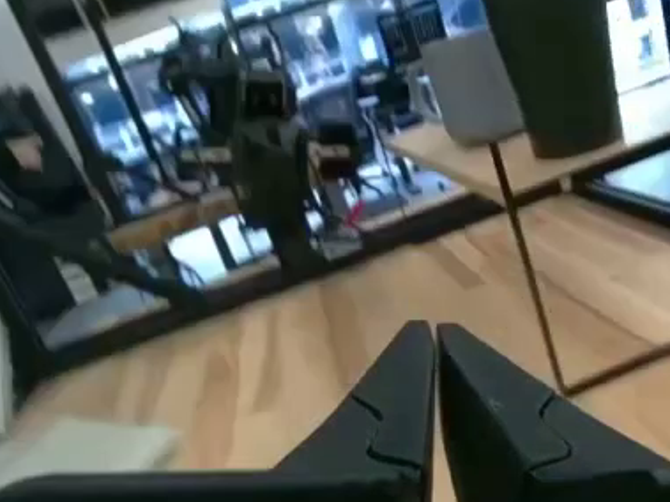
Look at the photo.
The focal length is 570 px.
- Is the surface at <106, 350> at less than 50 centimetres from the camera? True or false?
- false
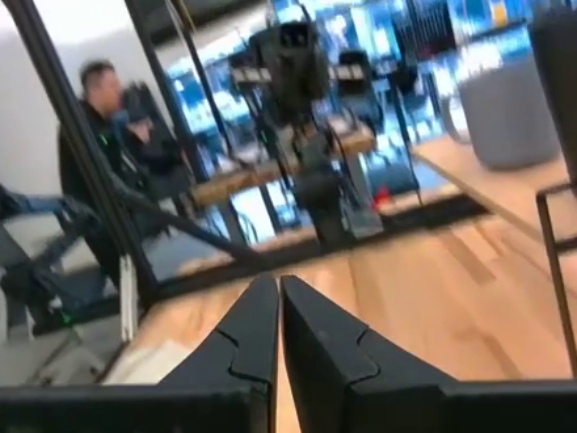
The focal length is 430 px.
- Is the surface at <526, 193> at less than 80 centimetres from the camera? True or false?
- true
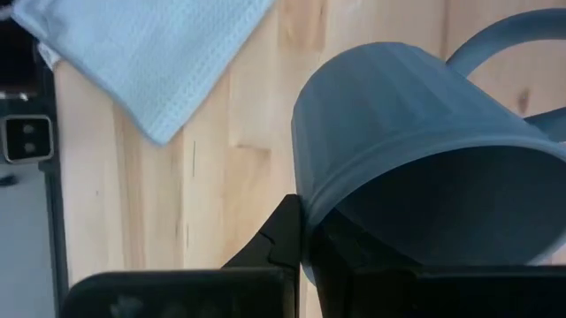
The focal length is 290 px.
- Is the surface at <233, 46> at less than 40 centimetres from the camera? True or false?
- true
